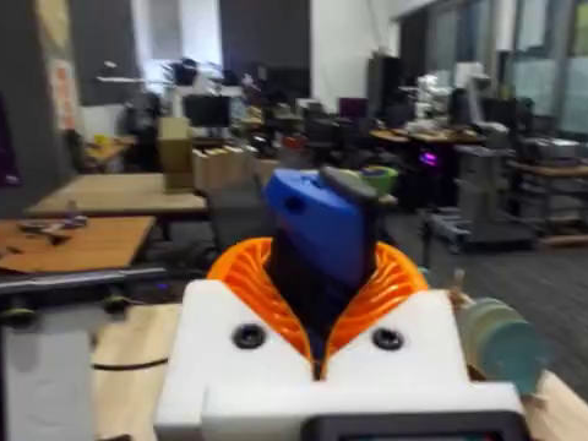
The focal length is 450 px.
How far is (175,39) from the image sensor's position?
20.164ft

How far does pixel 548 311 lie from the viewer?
9.155ft

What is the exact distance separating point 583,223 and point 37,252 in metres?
4.448

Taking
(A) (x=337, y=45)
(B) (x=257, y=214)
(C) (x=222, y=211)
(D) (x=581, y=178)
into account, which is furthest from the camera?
(A) (x=337, y=45)

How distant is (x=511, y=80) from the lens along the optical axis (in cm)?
576.0

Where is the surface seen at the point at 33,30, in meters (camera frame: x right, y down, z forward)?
(-1.600, -1.175, 2.778)

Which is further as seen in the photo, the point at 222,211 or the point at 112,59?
the point at 112,59

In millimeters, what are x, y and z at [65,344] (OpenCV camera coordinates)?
(-167, 91, 334)

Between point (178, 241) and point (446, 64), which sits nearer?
point (178, 241)

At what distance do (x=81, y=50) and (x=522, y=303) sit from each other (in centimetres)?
513.2

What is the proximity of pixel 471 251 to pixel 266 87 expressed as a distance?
392.5cm

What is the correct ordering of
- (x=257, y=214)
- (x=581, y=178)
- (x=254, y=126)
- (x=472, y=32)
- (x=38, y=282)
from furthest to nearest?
(x=472, y=32), (x=254, y=126), (x=581, y=178), (x=257, y=214), (x=38, y=282)

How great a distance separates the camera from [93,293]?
0.341m

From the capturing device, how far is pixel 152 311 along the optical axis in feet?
3.100

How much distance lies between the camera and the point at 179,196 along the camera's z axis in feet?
8.067

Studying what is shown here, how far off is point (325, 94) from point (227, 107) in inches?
84.56

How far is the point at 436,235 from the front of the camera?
13.667ft

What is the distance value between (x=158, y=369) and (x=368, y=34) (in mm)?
6679

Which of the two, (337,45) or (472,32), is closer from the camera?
(472,32)

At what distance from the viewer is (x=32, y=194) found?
2999 mm

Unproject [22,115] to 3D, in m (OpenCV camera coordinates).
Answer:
(-1.726, -0.669, 2.886)

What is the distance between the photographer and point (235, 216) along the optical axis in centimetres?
204.6

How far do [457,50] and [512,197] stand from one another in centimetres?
281.7
